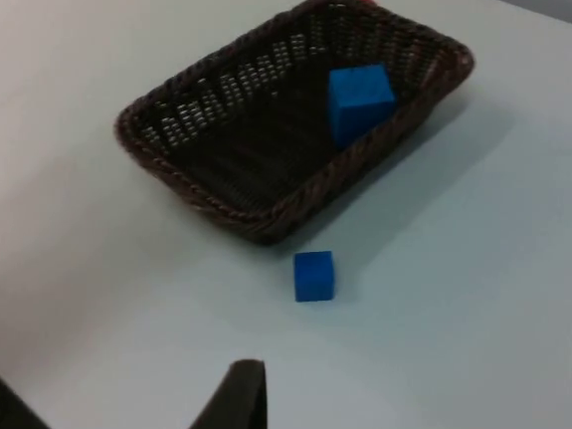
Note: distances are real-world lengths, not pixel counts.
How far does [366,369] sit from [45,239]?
0.959 ft

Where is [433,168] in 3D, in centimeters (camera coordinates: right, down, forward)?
(13.4, -4.2, 55.2)

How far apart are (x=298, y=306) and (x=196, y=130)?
8.25 inches

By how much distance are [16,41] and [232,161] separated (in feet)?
1.180

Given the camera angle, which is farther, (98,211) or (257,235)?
(98,211)

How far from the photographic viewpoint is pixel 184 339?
17.48 inches

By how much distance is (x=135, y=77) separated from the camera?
675 millimetres

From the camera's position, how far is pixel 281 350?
0.433m

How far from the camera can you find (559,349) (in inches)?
16.62

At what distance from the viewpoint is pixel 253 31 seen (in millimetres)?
594

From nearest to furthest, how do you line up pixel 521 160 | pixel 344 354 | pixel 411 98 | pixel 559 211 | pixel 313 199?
pixel 344 354
pixel 313 199
pixel 559 211
pixel 521 160
pixel 411 98

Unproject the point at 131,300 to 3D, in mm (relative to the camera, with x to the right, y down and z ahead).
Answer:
(-120, 67, 471)

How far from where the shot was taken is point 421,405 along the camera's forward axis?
1.309ft

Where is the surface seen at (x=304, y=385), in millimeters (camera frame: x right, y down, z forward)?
(13, 118, 413)

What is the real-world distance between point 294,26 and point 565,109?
0.278 metres

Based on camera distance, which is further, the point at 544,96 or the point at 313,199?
the point at 544,96

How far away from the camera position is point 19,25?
2.500 ft

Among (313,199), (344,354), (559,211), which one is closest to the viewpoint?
(344,354)

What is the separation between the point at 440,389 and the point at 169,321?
20.1 cm

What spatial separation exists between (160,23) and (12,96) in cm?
19.5

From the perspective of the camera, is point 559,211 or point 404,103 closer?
point 559,211

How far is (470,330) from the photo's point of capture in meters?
0.436

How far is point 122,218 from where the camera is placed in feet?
1.742
